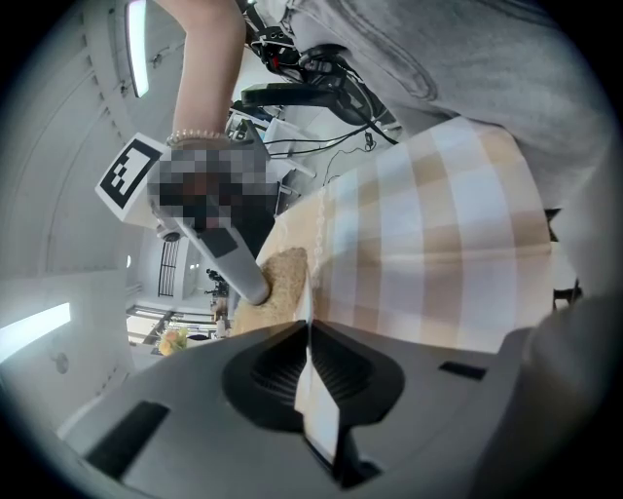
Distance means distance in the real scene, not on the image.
Measure how far the point at (184, 283) and the point at (289, 126) are from each other. 405.6 cm.
does the point at (433, 180) exceed 4.8 cm in distance from the camera
Answer yes or no. Yes.
Which would the camera see as farther away: the point at (184, 283) or the point at (274, 127)? The point at (184, 283).
Is the point at (354, 203) more remote from the camera than the point at (384, 215)? Answer yes or no. Yes.
Less than 300 cm from the camera: is that where the point at (289, 126) is? Answer yes or no. Yes.
What's the z-distance of the point at (417, 227) from the camera? 11.5 cm.
